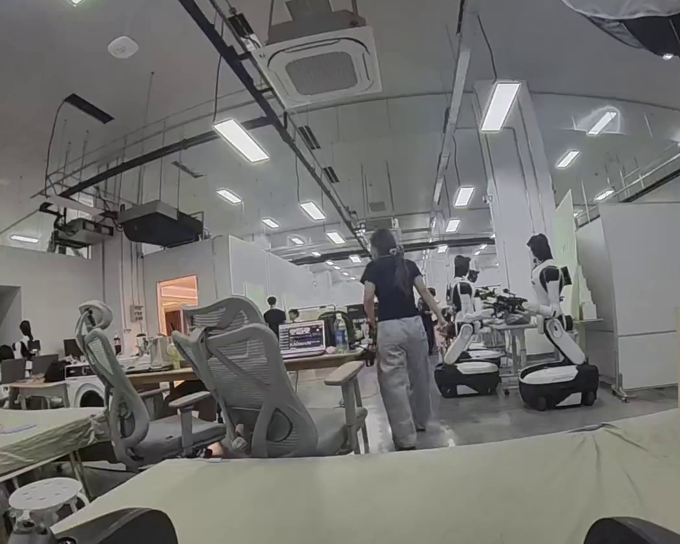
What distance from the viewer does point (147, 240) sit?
6953mm

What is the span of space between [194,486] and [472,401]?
312.8 centimetres

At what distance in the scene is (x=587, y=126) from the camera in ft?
19.816

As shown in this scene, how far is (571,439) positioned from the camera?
0.894 meters

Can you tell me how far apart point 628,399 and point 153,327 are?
27.452 ft

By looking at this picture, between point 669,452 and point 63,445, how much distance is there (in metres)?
2.483

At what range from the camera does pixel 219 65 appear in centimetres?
490.5

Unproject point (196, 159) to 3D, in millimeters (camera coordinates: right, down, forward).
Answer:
(-3091, -2494, 7485)

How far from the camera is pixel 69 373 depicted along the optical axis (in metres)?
2.441

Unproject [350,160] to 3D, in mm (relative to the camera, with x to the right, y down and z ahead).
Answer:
(188, -2523, 8140)

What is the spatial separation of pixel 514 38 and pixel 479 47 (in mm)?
579

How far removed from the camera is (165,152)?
487.9 centimetres

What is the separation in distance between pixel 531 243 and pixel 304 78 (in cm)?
260.9

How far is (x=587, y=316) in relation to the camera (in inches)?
123.25

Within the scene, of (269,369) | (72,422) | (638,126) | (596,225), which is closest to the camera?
(269,369)

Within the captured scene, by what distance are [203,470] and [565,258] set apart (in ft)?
13.143

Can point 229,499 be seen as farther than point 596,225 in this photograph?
No

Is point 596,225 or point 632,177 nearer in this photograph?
point 596,225

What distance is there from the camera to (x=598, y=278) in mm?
3023

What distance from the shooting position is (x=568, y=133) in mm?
6283

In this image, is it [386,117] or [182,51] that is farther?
[386,117]

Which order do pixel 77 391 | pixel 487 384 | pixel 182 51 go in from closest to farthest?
pixel 77 391, pixel 487 384, pixel 182 51

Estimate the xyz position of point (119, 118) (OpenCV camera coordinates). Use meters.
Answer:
(-4.057, -2.982, 5.797)
